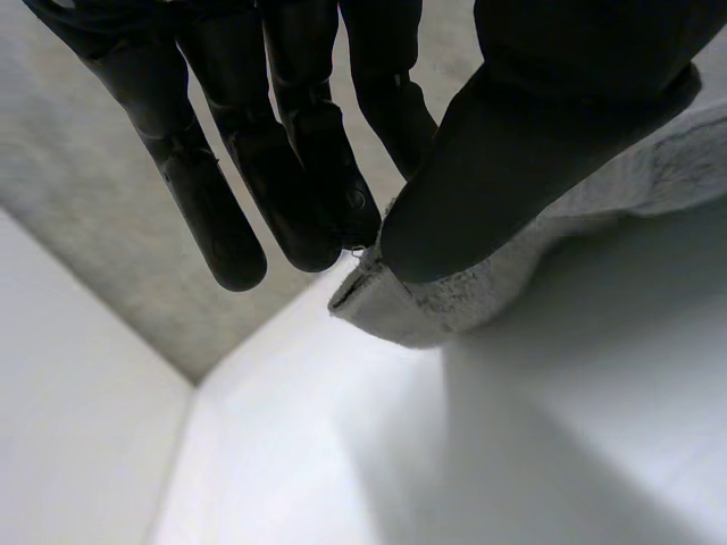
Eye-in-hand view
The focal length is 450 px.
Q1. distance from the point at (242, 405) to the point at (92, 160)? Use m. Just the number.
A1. 0.373

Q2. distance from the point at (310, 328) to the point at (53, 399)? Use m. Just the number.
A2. 0.255

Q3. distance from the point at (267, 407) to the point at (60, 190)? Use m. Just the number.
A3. 0.404

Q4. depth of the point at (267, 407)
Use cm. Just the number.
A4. 42.3

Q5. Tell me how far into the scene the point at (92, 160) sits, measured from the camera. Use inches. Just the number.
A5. 22.3

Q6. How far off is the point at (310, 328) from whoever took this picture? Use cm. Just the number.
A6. 51.5

